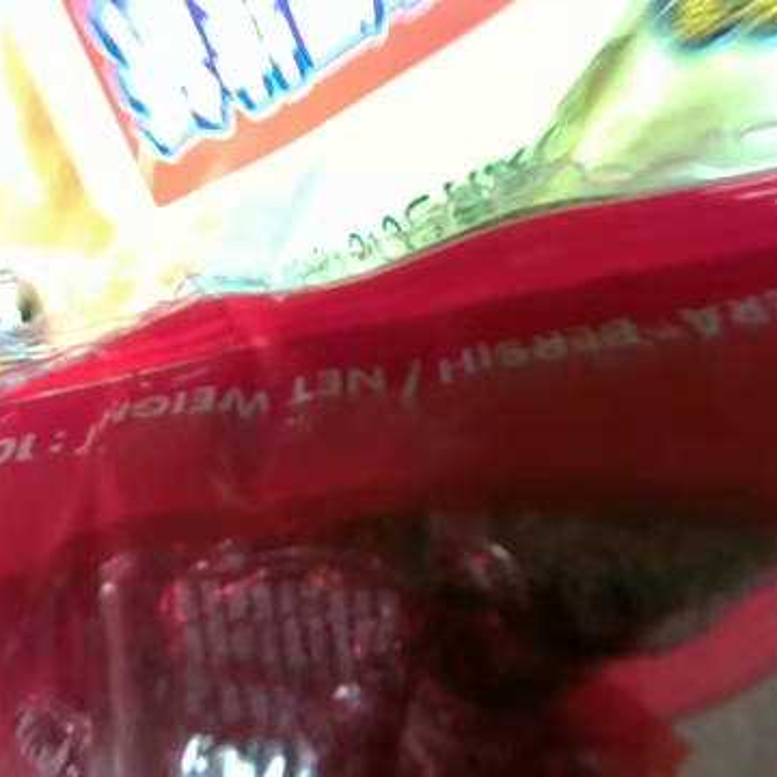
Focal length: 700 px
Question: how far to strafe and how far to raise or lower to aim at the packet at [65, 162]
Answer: 4.9 cm left, 5.5 cm up

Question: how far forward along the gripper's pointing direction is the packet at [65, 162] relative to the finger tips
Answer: 5.1 cm

